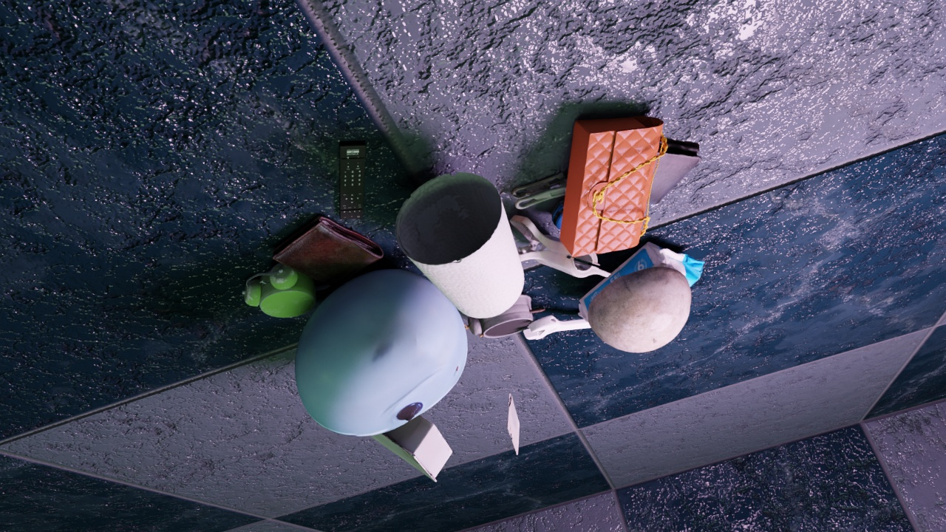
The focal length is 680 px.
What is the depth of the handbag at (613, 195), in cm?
86.3
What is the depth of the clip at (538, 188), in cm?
91.3
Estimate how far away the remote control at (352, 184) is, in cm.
83.4
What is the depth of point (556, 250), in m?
0.940
